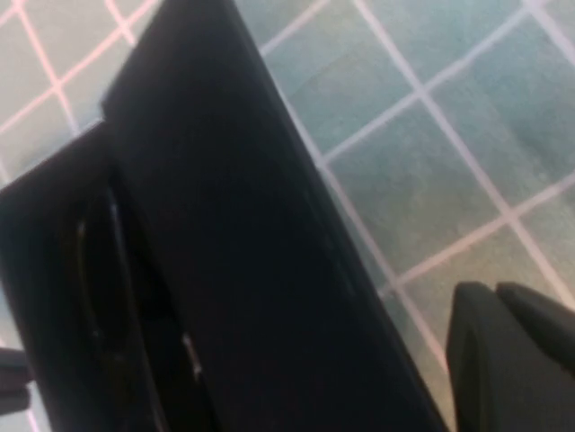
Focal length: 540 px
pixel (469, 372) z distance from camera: 10.5 centimeters
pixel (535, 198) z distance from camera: 18.6 centimeters
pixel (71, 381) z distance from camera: 19.3 centimeters
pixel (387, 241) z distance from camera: 20.3 centimeters
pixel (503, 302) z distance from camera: 10.5 centimeters
